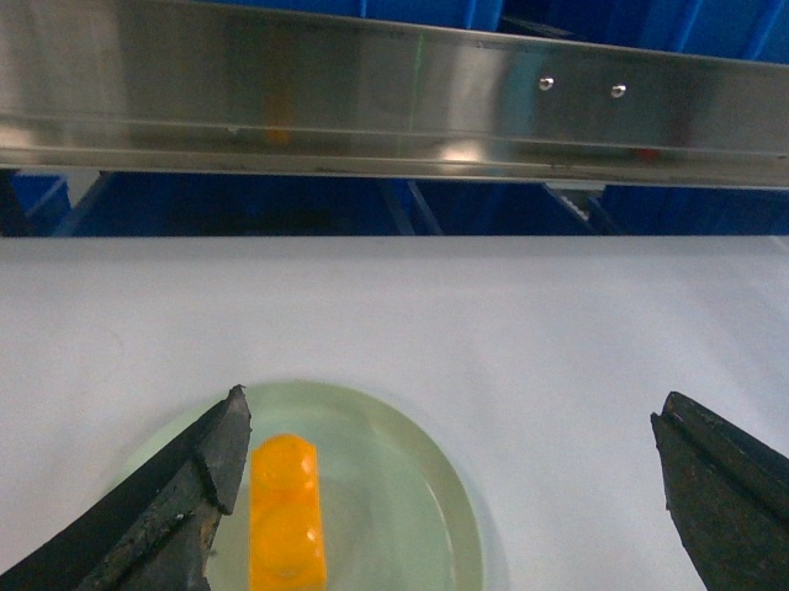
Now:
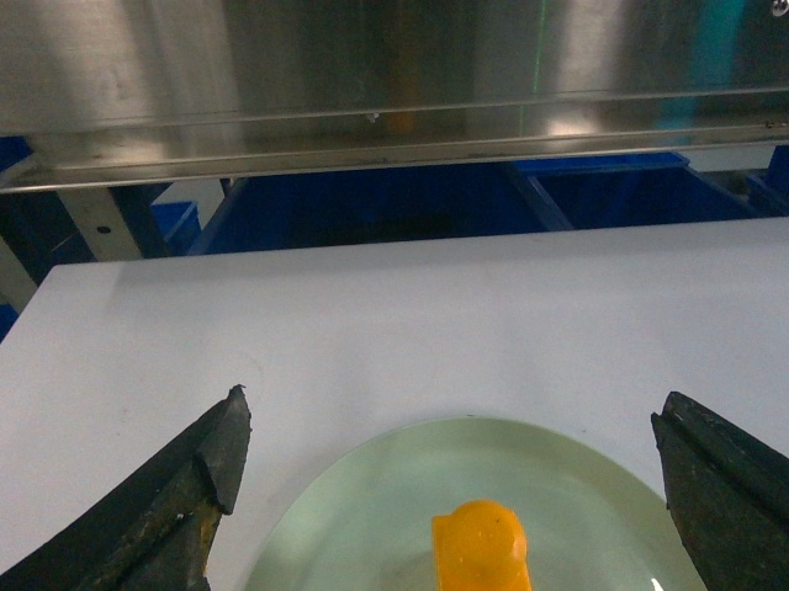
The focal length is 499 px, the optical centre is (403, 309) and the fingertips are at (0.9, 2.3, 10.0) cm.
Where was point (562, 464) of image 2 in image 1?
[366, 417]
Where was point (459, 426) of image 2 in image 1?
[286, 389]
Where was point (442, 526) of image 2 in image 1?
[254, 453]
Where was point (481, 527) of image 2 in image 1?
[281, 450]
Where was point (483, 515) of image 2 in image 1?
[284, 442]
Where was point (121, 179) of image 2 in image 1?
out of view
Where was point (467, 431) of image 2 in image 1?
[293, 392]
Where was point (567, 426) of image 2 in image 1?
[379, 391]
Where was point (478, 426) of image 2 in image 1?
[302, 388]
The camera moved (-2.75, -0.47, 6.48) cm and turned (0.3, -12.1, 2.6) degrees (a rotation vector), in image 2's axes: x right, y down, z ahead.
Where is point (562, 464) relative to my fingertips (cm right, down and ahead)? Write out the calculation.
In image 1: (366, 417)
Lens distortion: small
Without the rotation = (366, 417) rotated by (-0.3, 12.1, -2.6) degrees = (477, 420)
Parallax in x = 477 − 562 = -85 px
Pixels from centre = 477 − 403 = 74 px
Depth = (focal length × move right − pixels from centre × move ahead) ÷ parallax = (499 × (-2.75) − 74 × 6.48) ÷ (-85) = (-1372.25 − 479.52) ÷ (-85) = -1851.77 ÷ (-85) = 21.8 cm
Right of the camera = (x − centre x) × depth ÷ focal length = (562 − 403) × 21.8 ÷ 499 = 6.9 cm
Down from the camera = (y − centre y) × depth ÷ focal length = (464 − 309) × 21.8 ÷ 499 = 6.8 cm
From the fingertips = (right, down, depth) − fingertips = (6.9, 6.8, 21.8) − (0.9, 2.3, 10.0) = (6.0, 4.5, 11.8) cm
Would the fingertips close on that exact spot? no
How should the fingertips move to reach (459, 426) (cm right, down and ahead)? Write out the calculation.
In image 1: (286, 389)
Lens distortion: small
Without the rotation = (286, 389) rotated by (-0.3, 12.1, -2.6) degrees = (397, 392)
Parallax in x = 397 − 459 = -62 px
Pixels from centre = 397 − 403 = -6 px
Depth = (focal length × move right − pixels from centre × move ahead) ÷ parallax = (499 × (-2.75) − (-6) × 6.48) ÷ (-62) = (-1372.25 − (-38.88)) ÷ (-62) = -1333.37 ÷ (-62) = 21.5 cm
Right of the camera = (x − centre x) × depth ÷ focal length = (459 − 403) × 21.5 ÷ 499 = 2.4 cm
Down from the camera = (y − centre y) × depth ÷ focal length = (426 − 309) × 21.5 ÷ 499 = 5.0 cm
From the fingertips = (right, down, depth) − fingertips = (2.4, 5.0, 21.5) − (0.9, 2.3, 10.0) = (1.5, 2.7, 11.5) cm
Would the fingertips close on that exact spot? no
